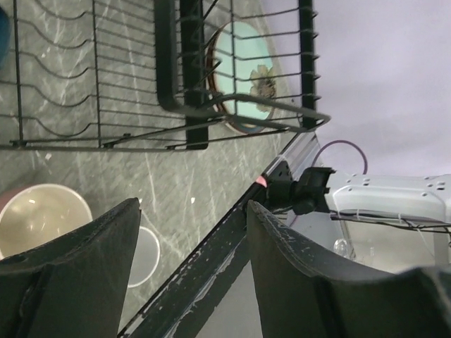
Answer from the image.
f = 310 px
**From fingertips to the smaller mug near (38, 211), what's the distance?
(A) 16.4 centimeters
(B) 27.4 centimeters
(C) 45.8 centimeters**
B

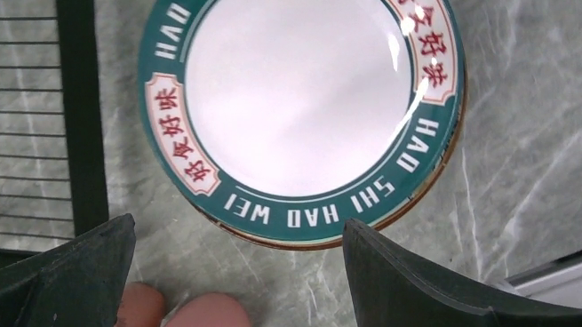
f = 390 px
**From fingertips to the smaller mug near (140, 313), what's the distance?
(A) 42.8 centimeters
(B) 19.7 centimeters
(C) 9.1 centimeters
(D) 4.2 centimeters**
B

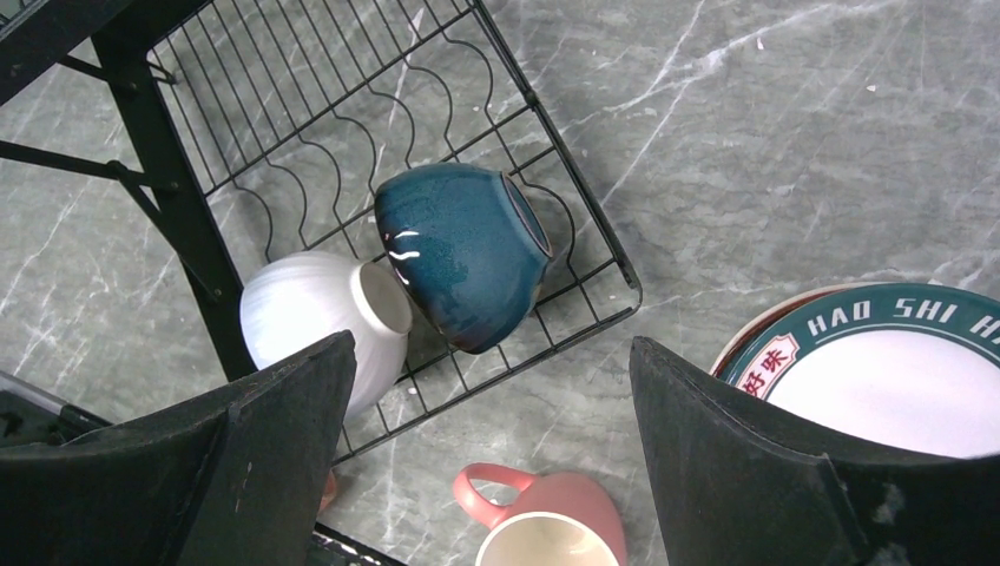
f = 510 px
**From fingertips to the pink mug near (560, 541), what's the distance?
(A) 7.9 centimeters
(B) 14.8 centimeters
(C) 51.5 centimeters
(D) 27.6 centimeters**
D

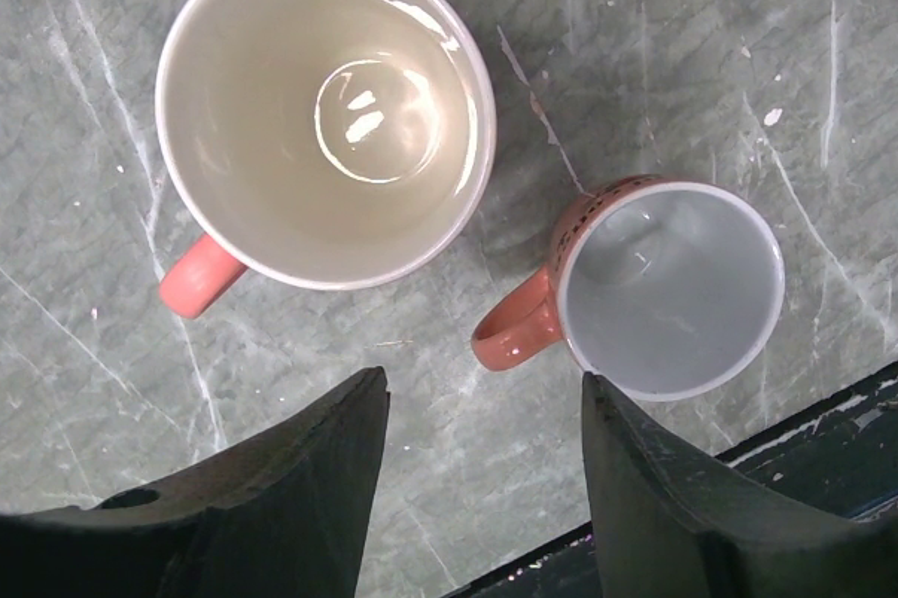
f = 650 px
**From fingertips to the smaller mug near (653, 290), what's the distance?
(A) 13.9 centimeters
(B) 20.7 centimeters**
A

